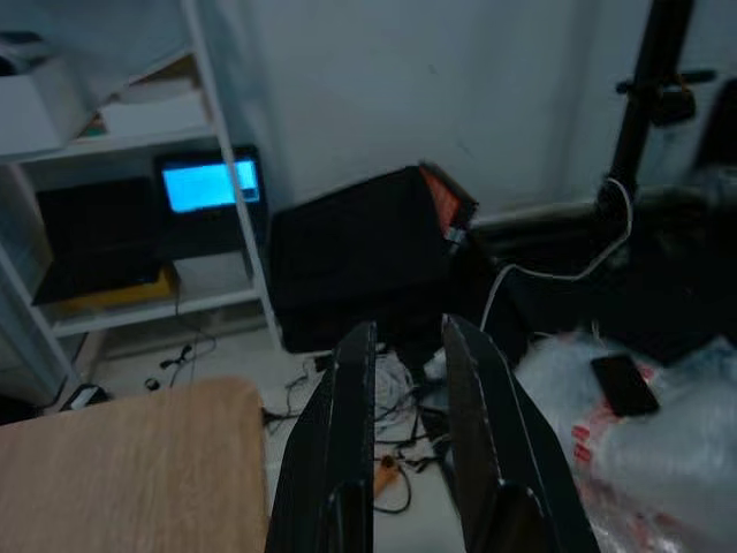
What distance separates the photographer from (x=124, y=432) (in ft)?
1.126

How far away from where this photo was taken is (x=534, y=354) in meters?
0.947

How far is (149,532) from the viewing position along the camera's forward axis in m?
0.286

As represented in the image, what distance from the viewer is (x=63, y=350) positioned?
1.146 metres

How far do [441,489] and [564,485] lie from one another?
99.3cm

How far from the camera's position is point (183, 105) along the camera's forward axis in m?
0.951

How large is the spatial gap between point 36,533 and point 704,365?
3.926 ft

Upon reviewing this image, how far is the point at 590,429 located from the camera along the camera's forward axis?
0.780 meters

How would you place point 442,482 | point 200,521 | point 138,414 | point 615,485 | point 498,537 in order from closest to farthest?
point 498,537 → point 200,521 → point 138,414 → point 615,485 → point 442,482

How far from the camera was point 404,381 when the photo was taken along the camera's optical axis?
44.52 inches

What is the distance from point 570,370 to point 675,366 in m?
0.335

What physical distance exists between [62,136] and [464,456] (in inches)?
42.78

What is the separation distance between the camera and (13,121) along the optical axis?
2.882 feet

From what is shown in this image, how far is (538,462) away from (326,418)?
0.032 meters

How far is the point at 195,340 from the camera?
1.346 m

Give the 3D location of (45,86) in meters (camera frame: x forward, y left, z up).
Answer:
(0.888, 0.625, 0.365)

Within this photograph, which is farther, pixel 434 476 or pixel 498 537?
pixel 434 476

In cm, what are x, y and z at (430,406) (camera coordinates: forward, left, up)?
(107.8, -13.7, -30.0)

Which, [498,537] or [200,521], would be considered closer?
[498,537]

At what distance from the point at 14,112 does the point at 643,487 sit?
1.272 meters

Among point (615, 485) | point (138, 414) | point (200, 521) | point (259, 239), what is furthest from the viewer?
point (259, 239)

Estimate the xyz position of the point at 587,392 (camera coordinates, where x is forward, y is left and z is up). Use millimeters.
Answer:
(846, -397, -212)

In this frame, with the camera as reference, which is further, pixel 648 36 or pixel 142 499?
pixel 648 36
